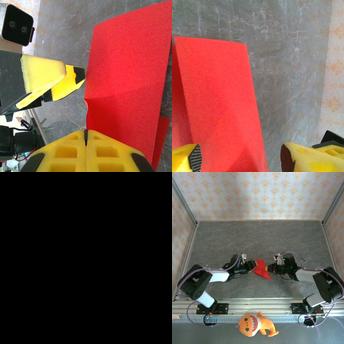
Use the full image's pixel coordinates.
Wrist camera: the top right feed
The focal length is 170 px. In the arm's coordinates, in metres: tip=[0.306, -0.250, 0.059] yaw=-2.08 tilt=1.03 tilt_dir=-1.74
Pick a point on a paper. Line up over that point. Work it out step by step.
Paper: pixel (215, 107)
Spot straight below the gripper: (195, 136)
Error right in the picture ≈ 0.021 m
Error up in the picture ≈ 0.016 m
Picture right, in the arm's axes = (cos(yaw), sin(yaw)) = (cos(-2.08), sin(-2.08)) = (-0.487, -0.873)
Picture up, in the arm's axes = (-sin(yaw), cos(yaw)) = (0.873, -0.487)
Move = error right × picture right + error up × picture up = 0.021 × (-0.487, -0.873) + 0.016 × (0.873, -0.487) = (0.004, -0.026) m
Goal = tip + move = (0.306, -0.250) + (0.004, -0.026) = (0.310, -0.276) m
Length of the move = √(0.004² + (-0.026)²) = 0.026 m
Lined up before moving (within 0.02 m)? 0.026 ≥ 0.02, so no
